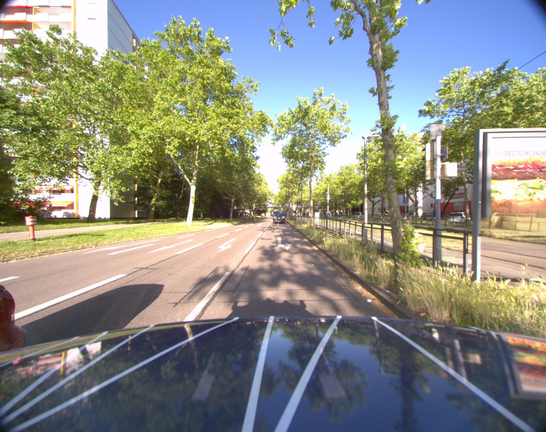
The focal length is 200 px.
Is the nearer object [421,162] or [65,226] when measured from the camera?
[65,226]

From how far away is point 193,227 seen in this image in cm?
2193

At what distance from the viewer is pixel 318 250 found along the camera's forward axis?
831 centimetres

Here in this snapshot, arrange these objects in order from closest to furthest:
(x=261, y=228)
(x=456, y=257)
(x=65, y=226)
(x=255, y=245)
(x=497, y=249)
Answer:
1. (x=497, y=249)
2. (x=456, y=257)
3. (x=255, y=245)
4. (x=65, y=226)
5. (x=261, y=228)

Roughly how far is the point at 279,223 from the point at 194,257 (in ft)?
80.4

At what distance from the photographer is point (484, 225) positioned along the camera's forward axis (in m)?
3.24

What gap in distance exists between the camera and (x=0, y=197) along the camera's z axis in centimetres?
1360

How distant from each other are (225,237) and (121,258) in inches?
303

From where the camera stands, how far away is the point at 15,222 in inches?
579

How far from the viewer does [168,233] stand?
1702 centimetres

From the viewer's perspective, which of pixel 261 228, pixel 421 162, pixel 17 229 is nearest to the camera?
pixel 17 229

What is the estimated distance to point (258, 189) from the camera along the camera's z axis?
49.8m

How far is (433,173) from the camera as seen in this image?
571cm

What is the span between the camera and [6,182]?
14074mm

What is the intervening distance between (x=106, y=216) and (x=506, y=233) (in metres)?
45.5

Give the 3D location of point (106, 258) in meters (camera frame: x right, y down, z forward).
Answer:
(-7.18, 1.80, 8.48)

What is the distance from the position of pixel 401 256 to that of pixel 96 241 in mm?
14973

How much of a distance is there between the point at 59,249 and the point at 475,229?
14.8 metres

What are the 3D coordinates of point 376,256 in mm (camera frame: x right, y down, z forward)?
(3326, 1329, 6480)

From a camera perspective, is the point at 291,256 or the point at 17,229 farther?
the point at 17,229

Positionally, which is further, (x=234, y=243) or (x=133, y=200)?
(x=133, y=200)

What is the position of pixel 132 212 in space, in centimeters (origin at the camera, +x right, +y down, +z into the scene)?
(-2916, -81, 4077)

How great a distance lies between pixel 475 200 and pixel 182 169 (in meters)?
28.8
